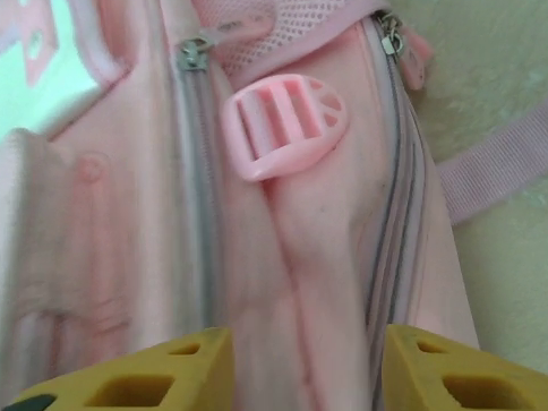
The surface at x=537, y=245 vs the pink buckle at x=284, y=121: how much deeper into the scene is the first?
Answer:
approximately 2.7 centimeters
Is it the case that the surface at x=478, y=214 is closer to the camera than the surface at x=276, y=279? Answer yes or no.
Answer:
no
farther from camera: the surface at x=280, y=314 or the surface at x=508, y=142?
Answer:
the surface at x=508, y=142
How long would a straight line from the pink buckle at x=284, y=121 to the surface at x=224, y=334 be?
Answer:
approximately 6.6 centimeters
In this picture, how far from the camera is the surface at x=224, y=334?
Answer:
approximately 8.9 centimeters
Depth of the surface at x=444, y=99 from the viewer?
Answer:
approximately 18.5 centimeters
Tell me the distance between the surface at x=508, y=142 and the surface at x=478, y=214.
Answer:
approximately 3.1 centimeters
